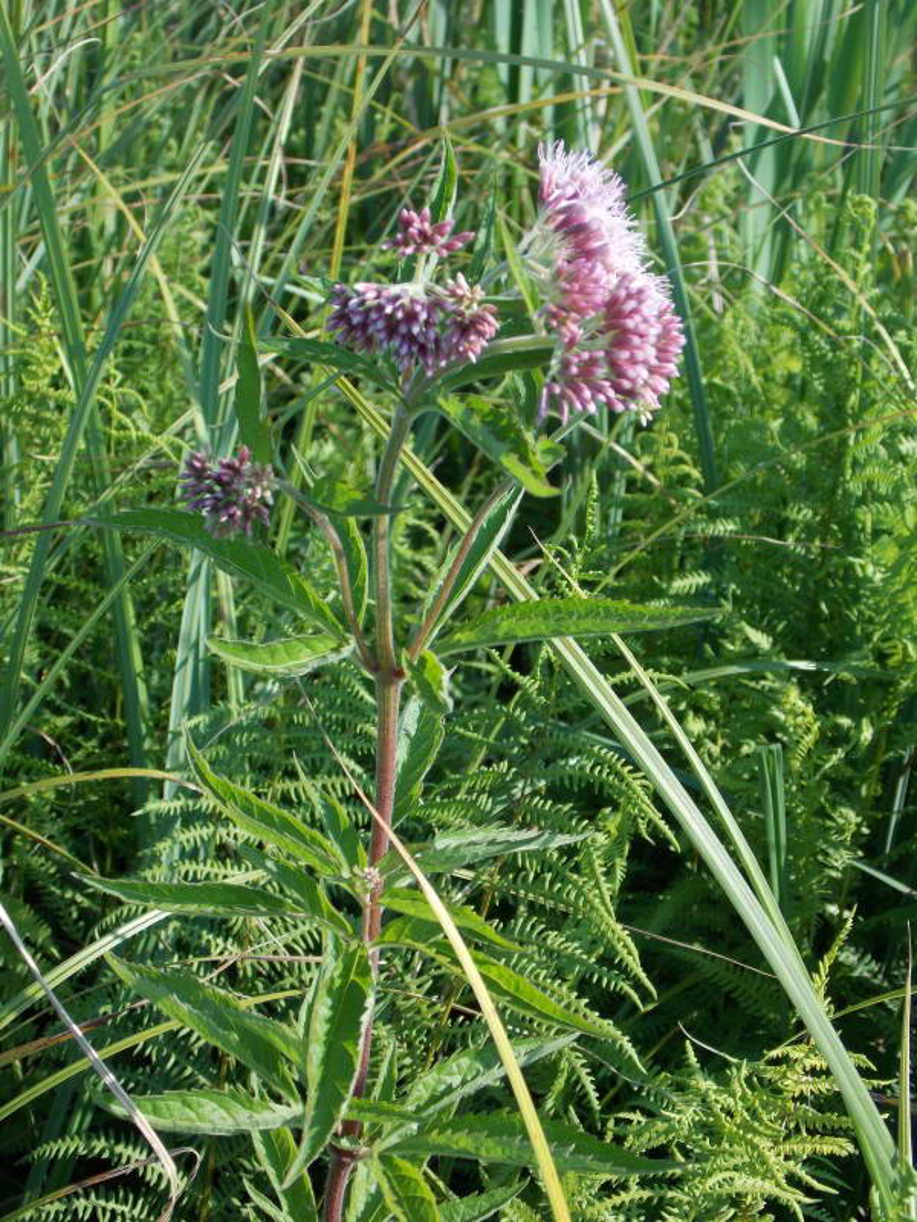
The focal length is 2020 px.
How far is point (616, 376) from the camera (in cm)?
52.6
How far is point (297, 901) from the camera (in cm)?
54.9
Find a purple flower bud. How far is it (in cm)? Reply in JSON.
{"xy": [228, 492], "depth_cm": 53.6}
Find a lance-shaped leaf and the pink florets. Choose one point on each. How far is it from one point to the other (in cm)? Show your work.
Lance-shaped leaf: pixel (518, 1146), depth ≈ 53.9 cm
Pink florets: pixel (599, 292), depth ≈ 51.5 cm
Gap across the image ≈ 22.5 cm
Depth gap = 53.9 - 51.5 = 2.4 cm
Total distance = √(gap across the image² + depth gap²) = √(22.5² + 2.4²) = 22.6 cm
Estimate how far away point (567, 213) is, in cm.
52.7
